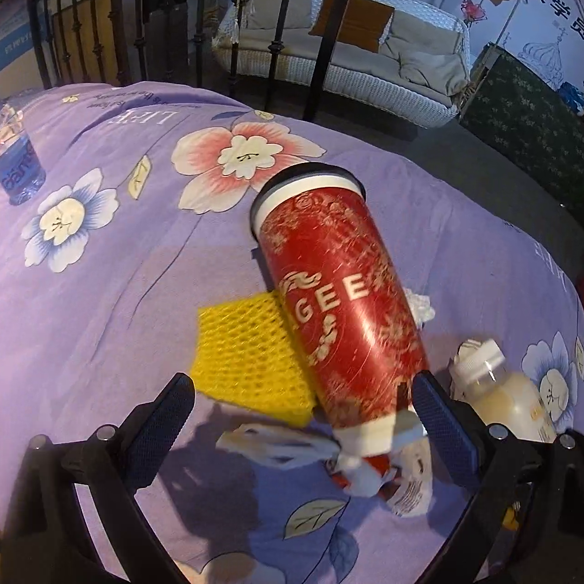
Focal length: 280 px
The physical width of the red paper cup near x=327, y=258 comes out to 60 mm.
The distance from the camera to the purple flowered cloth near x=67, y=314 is 179 mm.
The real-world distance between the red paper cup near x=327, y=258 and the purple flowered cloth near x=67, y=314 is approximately 221 mm.
